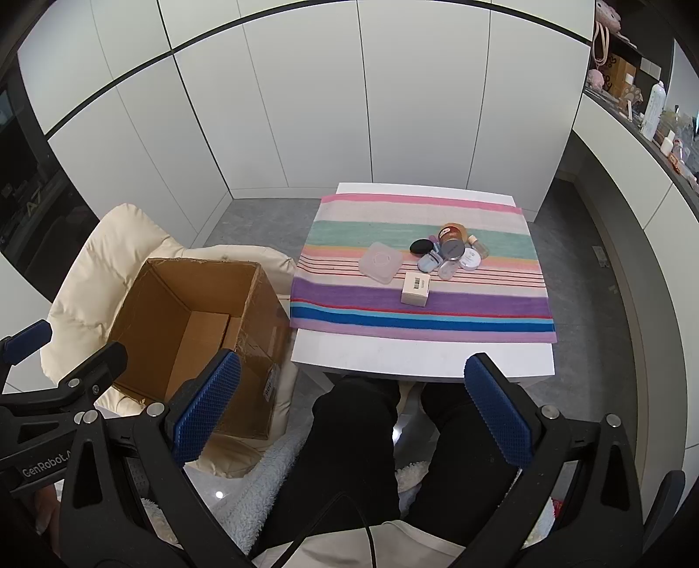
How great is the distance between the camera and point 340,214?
0.702m

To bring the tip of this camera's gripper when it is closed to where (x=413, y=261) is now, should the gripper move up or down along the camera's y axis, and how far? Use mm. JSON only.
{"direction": "up", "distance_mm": 70}

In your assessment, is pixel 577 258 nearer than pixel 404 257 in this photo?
No

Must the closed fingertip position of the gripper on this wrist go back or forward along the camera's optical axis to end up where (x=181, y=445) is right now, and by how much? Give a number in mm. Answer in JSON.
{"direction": "back", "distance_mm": 71}

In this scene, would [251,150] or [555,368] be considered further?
[251,150]

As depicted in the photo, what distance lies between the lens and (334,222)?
0.688m

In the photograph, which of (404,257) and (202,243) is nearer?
(404,257)

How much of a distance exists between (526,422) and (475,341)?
0.463m

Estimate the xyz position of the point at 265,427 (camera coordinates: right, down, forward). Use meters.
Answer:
(-0.163, 0.292, 0.441)

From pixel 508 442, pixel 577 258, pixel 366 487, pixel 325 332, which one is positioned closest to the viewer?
pixel 508 442

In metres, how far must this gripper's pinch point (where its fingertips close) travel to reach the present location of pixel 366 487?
0.269

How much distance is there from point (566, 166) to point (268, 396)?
2.149m

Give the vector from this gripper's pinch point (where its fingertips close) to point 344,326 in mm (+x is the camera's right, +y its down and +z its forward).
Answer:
(-12, 62, 395)

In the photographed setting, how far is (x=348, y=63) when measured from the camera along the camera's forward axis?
78.9cm

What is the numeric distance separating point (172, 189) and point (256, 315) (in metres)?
1.073

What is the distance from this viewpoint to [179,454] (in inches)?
2.17

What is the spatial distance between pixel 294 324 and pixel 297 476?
309 millimetres

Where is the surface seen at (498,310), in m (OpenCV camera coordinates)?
(0.311, 0.072, 0.504)

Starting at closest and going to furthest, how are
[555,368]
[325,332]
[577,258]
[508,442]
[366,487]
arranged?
[508,442]
[366,487]
[325,332]
[555,368]
[577,258]

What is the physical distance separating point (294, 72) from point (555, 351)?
154.7 centimetres

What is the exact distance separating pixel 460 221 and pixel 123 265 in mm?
883

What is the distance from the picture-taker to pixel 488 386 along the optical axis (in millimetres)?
86

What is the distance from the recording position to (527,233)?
610 mm

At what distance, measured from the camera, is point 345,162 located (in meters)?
1.206

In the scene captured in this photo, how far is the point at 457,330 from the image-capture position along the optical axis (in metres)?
0.492

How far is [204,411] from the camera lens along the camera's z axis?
7.5 cm

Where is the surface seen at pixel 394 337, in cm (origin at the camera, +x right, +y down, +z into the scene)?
(8.4, 11.6, 50.2)
